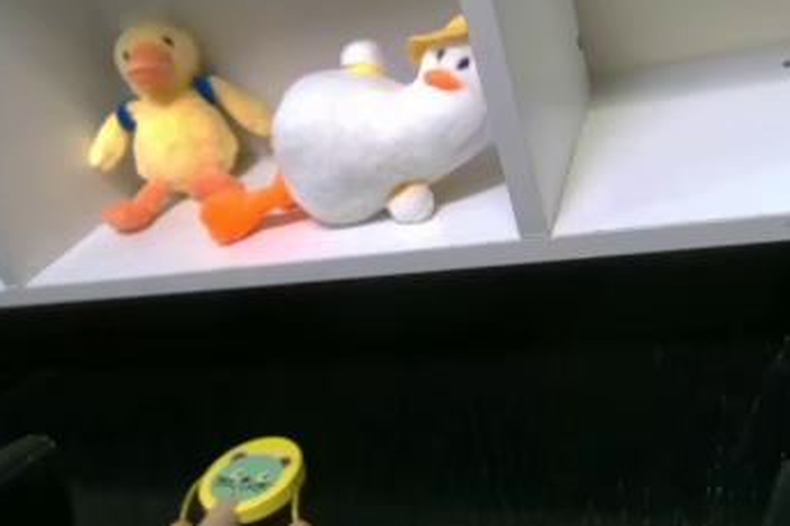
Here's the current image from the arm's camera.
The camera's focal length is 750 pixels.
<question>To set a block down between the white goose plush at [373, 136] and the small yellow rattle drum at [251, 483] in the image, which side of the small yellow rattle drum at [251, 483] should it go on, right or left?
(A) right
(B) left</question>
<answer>A</answer>
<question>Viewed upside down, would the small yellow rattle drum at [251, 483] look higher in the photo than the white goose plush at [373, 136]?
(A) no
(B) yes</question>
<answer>B</answer>
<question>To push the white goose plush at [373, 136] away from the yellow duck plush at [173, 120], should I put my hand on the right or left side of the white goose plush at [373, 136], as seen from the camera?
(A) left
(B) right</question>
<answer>A</answer>
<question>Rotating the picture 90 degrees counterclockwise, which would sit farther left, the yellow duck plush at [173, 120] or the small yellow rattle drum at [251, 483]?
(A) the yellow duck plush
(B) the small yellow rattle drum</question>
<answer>A</answer>
